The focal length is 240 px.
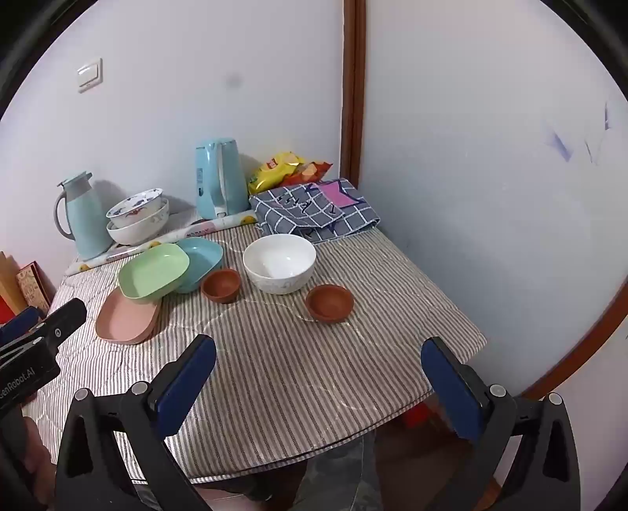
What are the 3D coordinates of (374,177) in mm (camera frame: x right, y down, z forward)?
(175, -291, 724)

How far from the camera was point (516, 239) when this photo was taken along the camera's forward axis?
1.124 feet

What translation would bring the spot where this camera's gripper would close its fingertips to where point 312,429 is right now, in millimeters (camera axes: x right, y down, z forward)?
(-9, 154, 112)

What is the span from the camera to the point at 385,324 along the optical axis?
36.4cm

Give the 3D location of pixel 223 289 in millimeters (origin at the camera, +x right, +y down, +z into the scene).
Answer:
(-170, 38, 403)

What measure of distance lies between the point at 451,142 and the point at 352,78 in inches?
16.06

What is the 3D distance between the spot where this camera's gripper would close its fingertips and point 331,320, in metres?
0.217

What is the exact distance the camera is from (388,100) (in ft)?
1.752

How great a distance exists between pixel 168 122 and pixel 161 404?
727 mm

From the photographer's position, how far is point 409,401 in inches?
10.54

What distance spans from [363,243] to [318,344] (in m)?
0.278

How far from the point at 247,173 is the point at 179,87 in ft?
1.172

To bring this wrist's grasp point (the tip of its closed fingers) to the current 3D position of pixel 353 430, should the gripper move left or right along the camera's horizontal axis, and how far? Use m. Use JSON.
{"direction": "right", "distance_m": 0.039}

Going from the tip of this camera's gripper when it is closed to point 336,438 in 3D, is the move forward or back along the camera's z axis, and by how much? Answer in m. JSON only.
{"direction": "forward", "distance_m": 0.105}

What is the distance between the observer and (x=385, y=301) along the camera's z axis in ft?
1.309

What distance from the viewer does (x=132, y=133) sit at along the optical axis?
0.446 m

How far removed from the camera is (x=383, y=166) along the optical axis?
660 millimetres

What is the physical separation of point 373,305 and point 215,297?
258 mm

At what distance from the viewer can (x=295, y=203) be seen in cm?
56.0

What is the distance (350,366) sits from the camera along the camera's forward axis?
31.0cm

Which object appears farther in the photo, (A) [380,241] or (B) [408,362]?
(A) [380,241]

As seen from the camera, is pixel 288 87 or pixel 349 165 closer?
pixel 288 87

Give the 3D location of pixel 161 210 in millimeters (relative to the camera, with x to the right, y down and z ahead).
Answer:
(-392, -143, 494)

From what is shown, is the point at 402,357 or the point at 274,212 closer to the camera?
the point at 402,357

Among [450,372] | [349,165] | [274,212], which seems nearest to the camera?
[450,372]

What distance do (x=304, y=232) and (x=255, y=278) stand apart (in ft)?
0.651

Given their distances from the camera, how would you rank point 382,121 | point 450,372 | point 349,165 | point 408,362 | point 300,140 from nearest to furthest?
1. point 450,372
2. point 408,362
3. point 382,121
4. point 300,140
5. point 349,165
